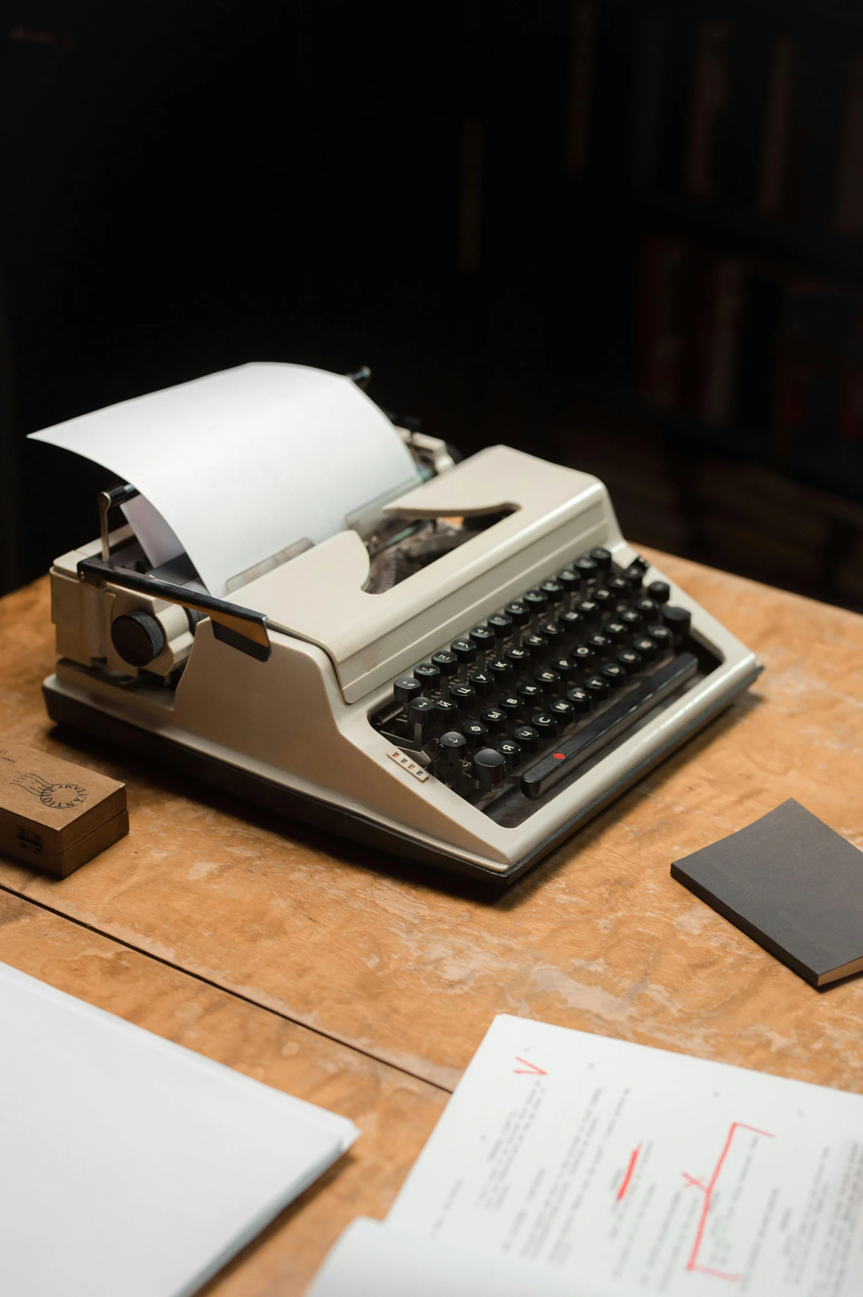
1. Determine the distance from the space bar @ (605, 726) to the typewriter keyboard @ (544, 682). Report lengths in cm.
My estimate is 3.9 cm.
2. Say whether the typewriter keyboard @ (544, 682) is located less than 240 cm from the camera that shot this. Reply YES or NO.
YES.
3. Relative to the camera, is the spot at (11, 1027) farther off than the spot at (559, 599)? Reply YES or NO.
NO.
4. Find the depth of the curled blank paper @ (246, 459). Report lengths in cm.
It's about 98.6 cm away.
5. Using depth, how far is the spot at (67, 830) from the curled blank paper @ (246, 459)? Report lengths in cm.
About 22.3 cm apart.
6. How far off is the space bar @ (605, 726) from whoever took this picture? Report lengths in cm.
96.9 cm, roughly.
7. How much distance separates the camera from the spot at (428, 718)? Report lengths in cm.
That's 91.4 cm.
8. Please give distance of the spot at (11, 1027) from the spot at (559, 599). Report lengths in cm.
38.3 cm
